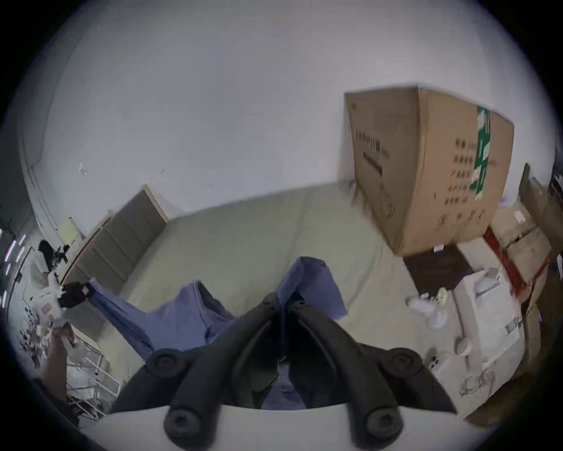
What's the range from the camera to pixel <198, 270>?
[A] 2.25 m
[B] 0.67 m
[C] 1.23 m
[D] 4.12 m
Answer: [B] 0.67 m
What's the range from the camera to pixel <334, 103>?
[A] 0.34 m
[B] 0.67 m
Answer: [B] 0.67 m
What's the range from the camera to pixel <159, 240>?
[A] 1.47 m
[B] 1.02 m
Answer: [B] 1.02 m
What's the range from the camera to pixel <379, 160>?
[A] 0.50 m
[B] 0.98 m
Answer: [A] 0.50 m
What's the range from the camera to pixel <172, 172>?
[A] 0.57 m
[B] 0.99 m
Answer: [B] 0.99 m
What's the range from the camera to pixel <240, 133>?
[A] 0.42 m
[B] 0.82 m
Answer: [B] 0.82 m
